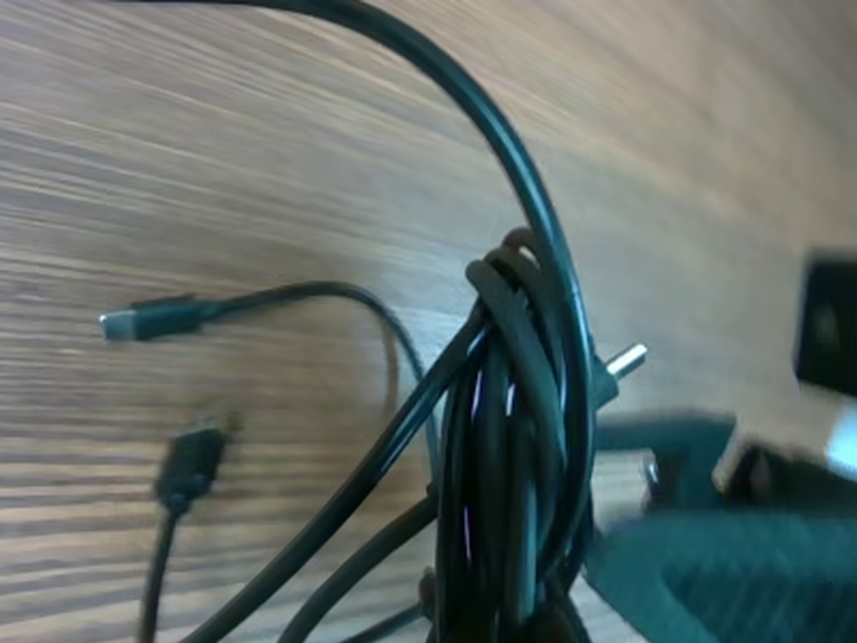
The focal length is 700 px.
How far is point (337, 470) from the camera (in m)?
0.222
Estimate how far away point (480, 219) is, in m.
0.263
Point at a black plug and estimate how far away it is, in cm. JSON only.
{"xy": [187, 474], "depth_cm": 18.9}
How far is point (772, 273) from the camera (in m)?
0.435
